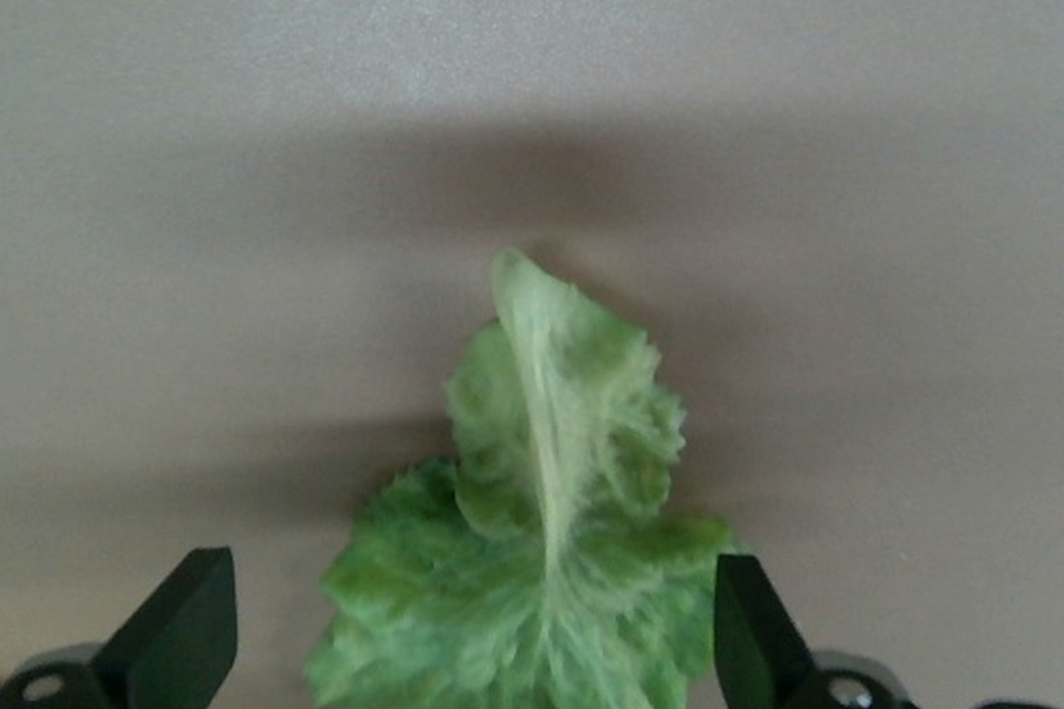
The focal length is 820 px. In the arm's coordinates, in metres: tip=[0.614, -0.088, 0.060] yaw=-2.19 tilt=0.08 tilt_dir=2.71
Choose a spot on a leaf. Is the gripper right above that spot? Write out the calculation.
Leaf: at (519, 633)
Spot straight below the gripper: (490, 464)
Error right in the image ≈ 0.007 m
Error up in the image ≈ -0.046 m
Image right, in the arm's axes = (cos(yaw), sin(yaw)) = (cos(-2.19), sin(-2.19)) = (-0.580, -0.814)
Image up, in the arm's axes = (-sin(yaw), cos(yaw)) = (0.814, -0.580)
Move = error right * image right + error up * image up = 0.007 * (-0.580, -0.814) + (-0.046) * (0.814, -0.580) = (-0.042, 0.021) m
Goal = tip + move = (0.614, -0.088) + (-0.042, 0.021) = (0.572, -0.067) m
Distance to move = sqrt((-0.042)^2 + 0.021^2) = 0.047 m
Lined up (within 0.02 m)? 0.047 >= 0.02, so no
